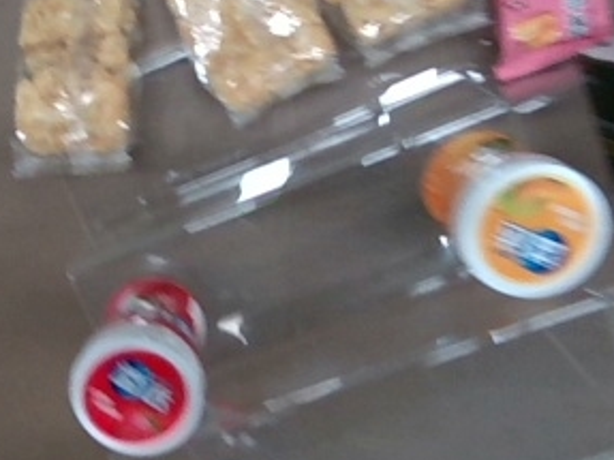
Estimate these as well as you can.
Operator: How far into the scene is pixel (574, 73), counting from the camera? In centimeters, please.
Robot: 41.1
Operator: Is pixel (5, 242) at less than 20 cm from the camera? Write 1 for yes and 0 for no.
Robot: 0
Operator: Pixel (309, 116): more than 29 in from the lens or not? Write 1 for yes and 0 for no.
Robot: 0
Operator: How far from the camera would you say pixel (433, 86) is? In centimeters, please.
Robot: 48.0
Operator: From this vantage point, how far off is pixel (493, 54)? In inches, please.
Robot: 18.6
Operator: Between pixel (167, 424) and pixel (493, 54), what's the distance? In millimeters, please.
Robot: 272
